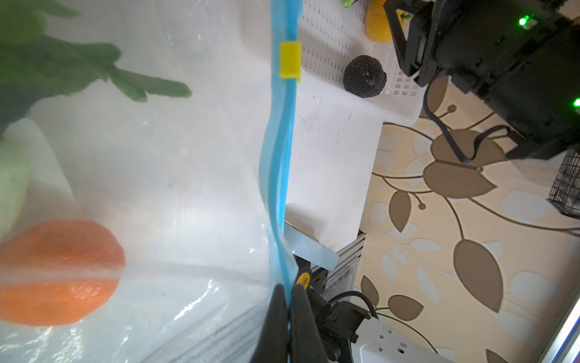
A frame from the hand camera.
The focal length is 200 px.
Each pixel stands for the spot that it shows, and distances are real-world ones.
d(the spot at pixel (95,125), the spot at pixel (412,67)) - 29 centimetres
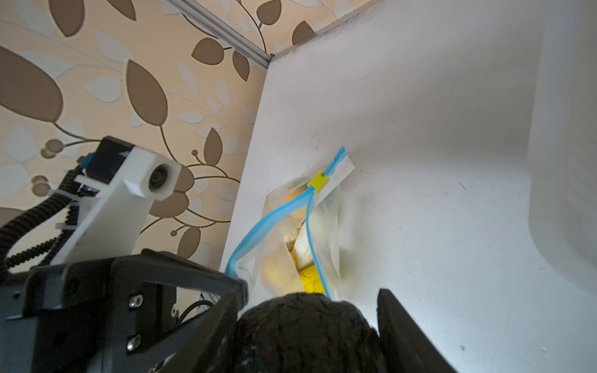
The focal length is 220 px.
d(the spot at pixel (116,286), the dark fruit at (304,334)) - 12 centimetres
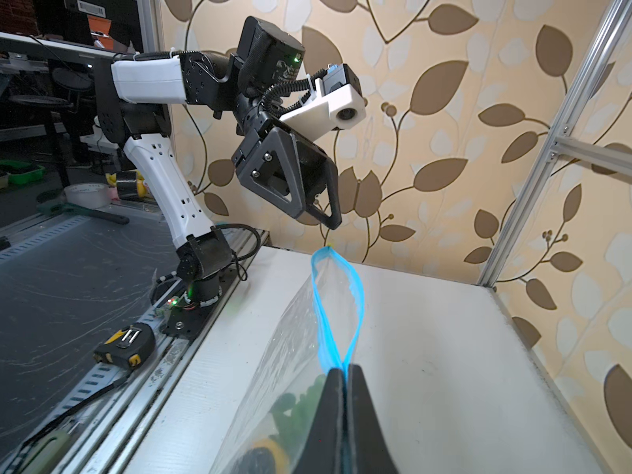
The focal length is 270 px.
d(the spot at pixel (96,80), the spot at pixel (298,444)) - 58 centimetres
